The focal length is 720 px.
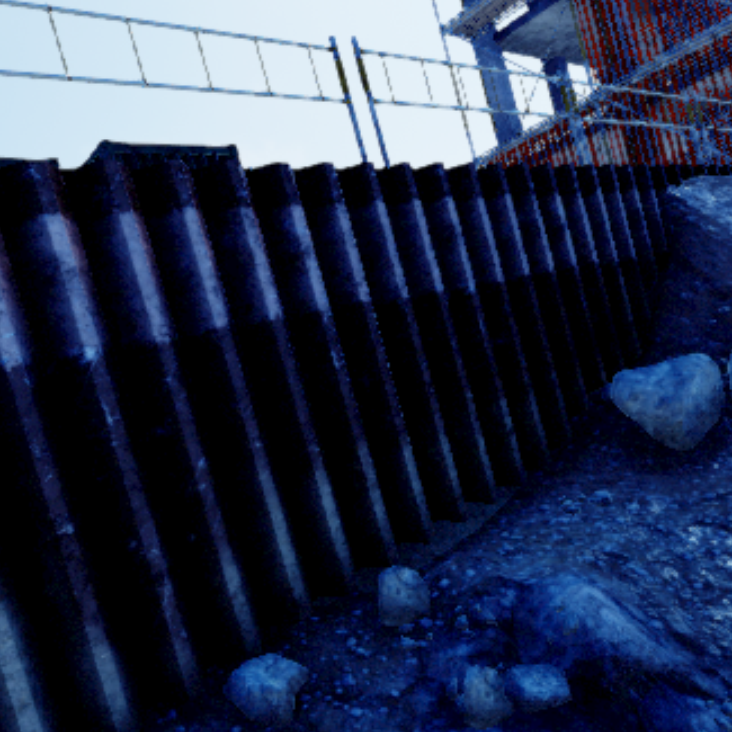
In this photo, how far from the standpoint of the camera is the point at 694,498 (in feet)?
20.4

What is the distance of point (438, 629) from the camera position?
190 inches

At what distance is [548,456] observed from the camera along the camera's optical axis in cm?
764

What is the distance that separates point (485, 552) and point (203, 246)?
3.27m

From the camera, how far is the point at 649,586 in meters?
5.08

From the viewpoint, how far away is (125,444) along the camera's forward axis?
179 inches

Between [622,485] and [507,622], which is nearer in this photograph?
[507,622]

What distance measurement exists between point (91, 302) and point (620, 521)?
4.47 meters

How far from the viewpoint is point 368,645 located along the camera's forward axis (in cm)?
480

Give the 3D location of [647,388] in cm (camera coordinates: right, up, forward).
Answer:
(269, -25, 708)

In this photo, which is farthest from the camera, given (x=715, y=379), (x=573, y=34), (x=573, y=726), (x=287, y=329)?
(x=573, y=34)

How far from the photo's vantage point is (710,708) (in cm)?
411

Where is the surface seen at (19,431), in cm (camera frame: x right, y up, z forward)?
(-205, -40, 414)

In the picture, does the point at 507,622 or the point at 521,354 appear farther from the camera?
the point at 521,354

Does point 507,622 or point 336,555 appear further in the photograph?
point 336,555

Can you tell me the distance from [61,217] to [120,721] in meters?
3.17

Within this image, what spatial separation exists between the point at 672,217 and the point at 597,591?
726 cm

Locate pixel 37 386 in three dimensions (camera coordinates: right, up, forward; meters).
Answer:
(-2.01, -0.14, 4.31)

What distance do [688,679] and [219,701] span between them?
2.91m

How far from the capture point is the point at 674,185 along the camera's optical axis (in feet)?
36.7

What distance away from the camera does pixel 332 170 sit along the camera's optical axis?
6.34 m

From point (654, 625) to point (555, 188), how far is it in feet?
18.1

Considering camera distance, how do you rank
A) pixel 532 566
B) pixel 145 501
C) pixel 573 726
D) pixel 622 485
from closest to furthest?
pixel 573 726 → pixel 145 501 → pixel 532 566 → pixel 622 485
